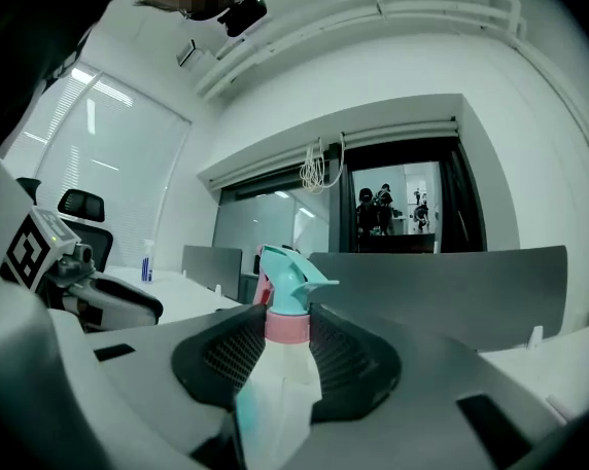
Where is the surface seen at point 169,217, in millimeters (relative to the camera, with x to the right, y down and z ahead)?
(-1173, -157, 1214)

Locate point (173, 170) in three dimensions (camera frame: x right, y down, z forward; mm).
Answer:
(-1170, -625, 1201)

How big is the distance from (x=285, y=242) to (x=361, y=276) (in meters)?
0.938

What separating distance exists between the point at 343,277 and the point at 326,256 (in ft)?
0.244

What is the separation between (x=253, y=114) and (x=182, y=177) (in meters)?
0.916

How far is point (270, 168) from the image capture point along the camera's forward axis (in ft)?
3.642

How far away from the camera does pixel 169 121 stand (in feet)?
3.555

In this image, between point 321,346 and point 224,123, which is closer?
point 321,346

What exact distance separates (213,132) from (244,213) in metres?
1.070

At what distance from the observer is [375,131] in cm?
73.6

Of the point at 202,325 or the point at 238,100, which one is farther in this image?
the point at 238,100

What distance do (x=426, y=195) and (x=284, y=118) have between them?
107.7cm

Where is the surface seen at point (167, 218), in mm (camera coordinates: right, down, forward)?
(-1184, -146, 1197)

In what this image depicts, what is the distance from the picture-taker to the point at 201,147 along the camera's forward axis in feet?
4.595

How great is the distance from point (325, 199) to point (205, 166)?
3.907 ft

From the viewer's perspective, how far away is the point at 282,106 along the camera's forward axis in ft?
3.046

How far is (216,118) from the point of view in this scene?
148.6 centimetres

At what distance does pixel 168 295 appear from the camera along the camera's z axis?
560 millimetres

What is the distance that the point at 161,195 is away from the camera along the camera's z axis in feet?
3.746

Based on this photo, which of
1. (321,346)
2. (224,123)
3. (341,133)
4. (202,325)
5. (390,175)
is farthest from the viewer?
(224,123)

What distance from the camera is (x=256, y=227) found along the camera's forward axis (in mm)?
1461

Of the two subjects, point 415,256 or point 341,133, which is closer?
point 415,256

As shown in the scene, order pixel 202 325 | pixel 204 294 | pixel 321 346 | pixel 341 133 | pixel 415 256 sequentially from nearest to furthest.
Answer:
pixel 202 325 < pixel 321 346 < pixel 415 256 < pixel 204 294 < pixel 341 133
